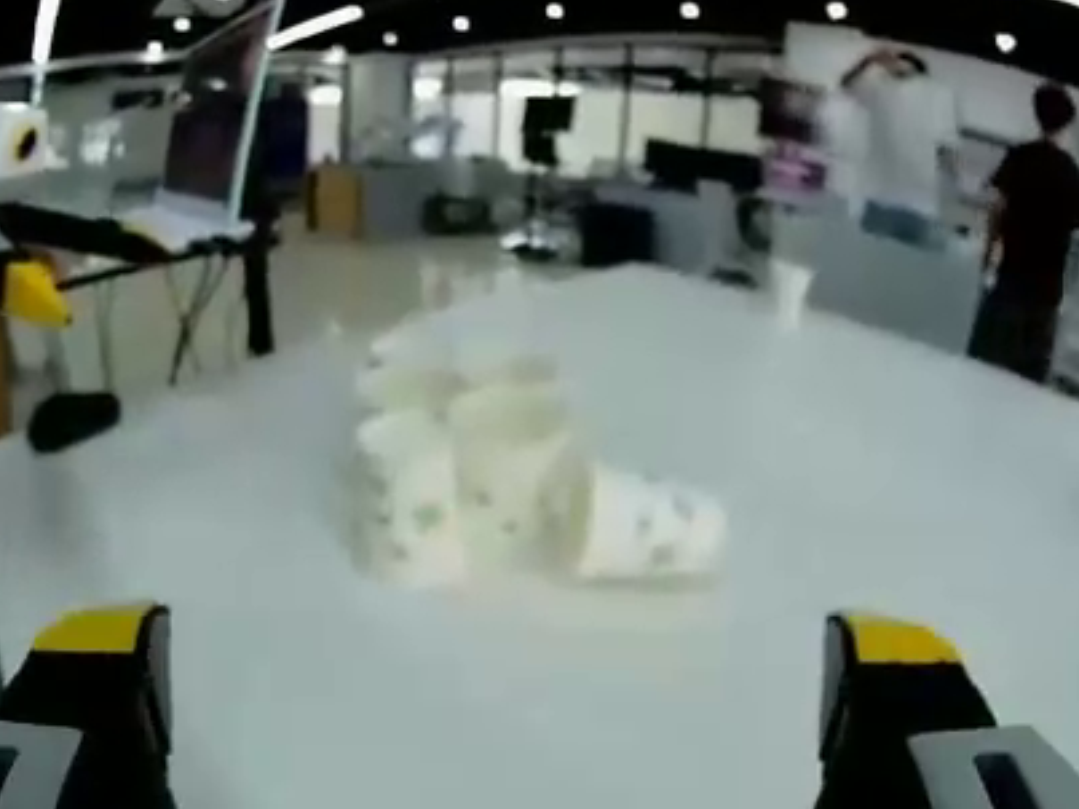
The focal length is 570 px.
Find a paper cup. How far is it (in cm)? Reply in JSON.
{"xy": [405, 464], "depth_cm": 29.0}
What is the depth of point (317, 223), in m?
5.232
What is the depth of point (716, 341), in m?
0.758
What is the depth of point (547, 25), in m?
5.045
